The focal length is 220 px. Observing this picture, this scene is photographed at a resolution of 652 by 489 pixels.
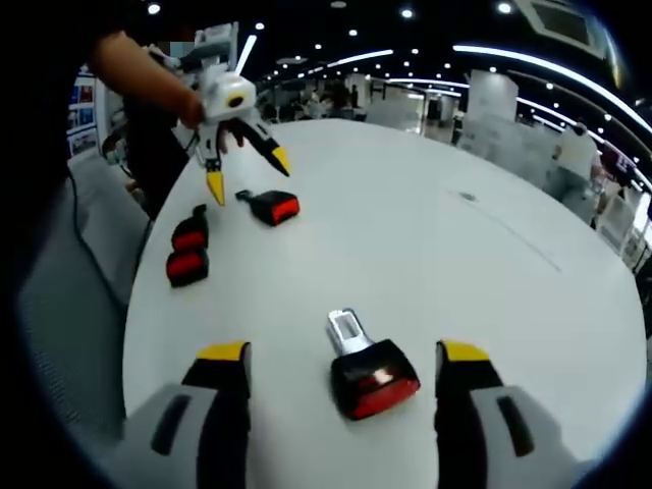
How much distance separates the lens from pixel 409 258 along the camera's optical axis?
0.785ft

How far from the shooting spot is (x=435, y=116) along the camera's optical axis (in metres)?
4.298

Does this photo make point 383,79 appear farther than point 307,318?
Yes

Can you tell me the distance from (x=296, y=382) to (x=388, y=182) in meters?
0.396

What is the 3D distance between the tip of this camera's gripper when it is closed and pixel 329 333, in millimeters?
44

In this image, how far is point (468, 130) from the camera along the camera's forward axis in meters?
2.288

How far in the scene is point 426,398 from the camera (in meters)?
0.118

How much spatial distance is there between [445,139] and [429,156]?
5.030 m

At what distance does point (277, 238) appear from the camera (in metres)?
0.270

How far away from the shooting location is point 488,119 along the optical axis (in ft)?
2.539

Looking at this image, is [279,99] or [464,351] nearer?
[464,351]

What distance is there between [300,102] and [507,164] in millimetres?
5883

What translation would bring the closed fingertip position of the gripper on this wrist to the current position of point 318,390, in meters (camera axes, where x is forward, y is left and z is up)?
(0.004, 0.014, -0.040)

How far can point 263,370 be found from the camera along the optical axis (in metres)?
0.140

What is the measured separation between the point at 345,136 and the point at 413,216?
716mm

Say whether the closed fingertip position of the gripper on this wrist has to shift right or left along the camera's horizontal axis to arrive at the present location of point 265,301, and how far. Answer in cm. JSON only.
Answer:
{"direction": "left", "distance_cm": 6.8}

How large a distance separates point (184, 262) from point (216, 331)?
0.288 feet

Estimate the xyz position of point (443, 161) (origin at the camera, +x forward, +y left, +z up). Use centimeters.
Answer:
(60.2, -36.8, 29.0)

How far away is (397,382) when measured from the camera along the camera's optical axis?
0.354 feet

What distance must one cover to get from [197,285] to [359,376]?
19.6cm

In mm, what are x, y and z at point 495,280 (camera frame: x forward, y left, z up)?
(204, -198, -39)

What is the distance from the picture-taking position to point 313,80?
4.726m

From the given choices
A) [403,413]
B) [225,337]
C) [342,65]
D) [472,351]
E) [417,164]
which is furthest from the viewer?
[342,65]

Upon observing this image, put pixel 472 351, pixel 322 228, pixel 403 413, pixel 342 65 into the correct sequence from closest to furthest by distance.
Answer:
pixel 472 351
pixel 403 413
pixel 322 228
pixel 342 65

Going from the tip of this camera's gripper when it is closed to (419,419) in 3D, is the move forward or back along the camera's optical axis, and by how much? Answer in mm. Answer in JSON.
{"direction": "back", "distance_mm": 19}

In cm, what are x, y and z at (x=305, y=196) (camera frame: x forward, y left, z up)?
(36.8, 4.9, 9.3)

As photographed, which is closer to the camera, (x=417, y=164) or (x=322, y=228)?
(x=322, y=228)
